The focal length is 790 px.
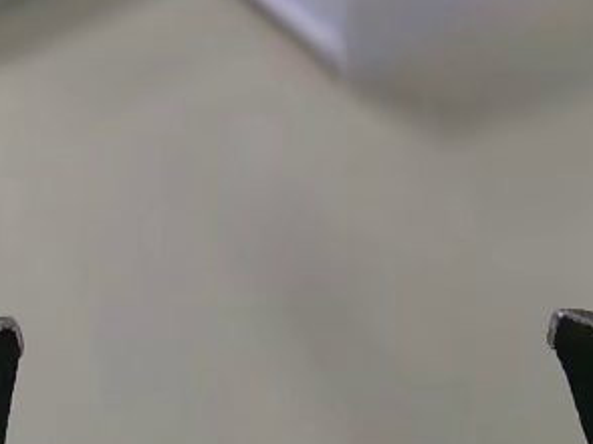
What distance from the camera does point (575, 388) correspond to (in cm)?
10.2

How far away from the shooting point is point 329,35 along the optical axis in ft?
0.965

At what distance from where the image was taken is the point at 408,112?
0.914ft

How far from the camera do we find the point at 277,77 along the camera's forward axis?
29.0cm

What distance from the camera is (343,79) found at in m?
0.289
